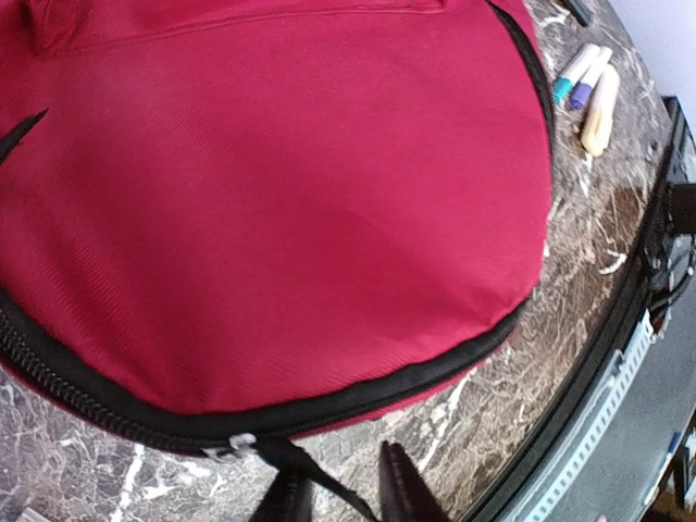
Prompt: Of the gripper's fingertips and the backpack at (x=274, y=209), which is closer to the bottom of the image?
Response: The gripper's fingertips

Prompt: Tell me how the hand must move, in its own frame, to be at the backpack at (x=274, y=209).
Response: Left: 2.7cm, up: 4.8cm, forward: 7.5cm

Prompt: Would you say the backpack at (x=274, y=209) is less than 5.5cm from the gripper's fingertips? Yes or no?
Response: No

